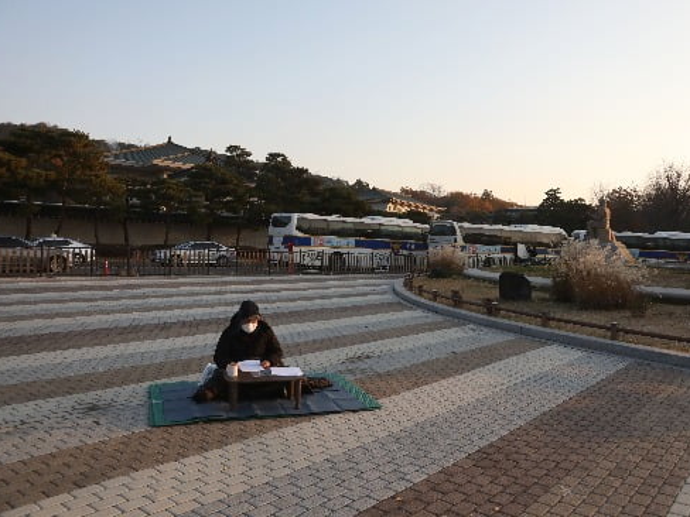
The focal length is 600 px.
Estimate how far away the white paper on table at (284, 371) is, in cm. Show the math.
Opposite edges: (270, 371), (303, 371)
Actual span ≈ 33.5 cm
Span in the image = 303 − 270 = 33 px
Depth = focal length × actual span / span in the image = 600 × 33.5 / 33 = 609.1 cm
